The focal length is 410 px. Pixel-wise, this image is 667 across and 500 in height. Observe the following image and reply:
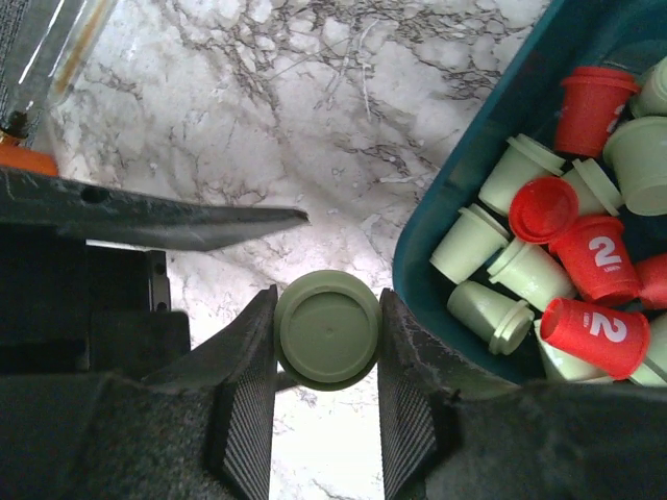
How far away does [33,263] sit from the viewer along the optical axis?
152mm

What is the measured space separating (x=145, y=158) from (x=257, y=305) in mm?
380

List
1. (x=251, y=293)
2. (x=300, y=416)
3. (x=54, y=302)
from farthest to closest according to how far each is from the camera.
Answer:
(x=251, y=293)
(x=300, y=416)
(x=54, y=302)

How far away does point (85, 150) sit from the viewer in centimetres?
49.0

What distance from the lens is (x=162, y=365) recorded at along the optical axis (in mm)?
185

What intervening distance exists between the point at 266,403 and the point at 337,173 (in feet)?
0.790

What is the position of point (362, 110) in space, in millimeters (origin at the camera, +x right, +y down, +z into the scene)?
(20, -108, 313)

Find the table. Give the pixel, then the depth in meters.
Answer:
[262,125], 0.359 meters

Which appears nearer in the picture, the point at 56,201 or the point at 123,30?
the point at 56,201

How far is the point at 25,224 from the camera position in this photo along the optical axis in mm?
138

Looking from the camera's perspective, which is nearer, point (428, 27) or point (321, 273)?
point (321, 273)

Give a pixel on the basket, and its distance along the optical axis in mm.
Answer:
(443, 208), 235 mm

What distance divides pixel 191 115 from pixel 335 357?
0.356 metres

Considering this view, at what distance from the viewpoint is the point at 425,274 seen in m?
0.252

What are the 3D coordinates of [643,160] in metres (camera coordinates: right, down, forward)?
(0.149, -0.044, 0.196)

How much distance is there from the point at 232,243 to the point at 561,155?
19.3cm

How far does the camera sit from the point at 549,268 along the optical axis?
0.224 m

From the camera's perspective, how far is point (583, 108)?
21.6cm

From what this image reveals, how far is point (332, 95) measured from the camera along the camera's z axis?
0.326m
